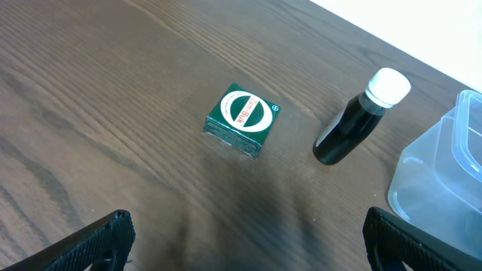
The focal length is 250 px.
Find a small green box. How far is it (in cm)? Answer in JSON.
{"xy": [242, 117], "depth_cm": 25.0}
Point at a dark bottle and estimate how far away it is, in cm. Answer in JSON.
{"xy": [354, 123], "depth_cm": 23.1}
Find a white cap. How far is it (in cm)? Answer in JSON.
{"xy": [388, 87], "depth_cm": 20.2}
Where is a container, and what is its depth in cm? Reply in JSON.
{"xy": [435, 187], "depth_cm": 21.8}
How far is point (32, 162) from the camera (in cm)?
19.8
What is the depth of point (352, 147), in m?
0.251
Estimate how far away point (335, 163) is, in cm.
27.9
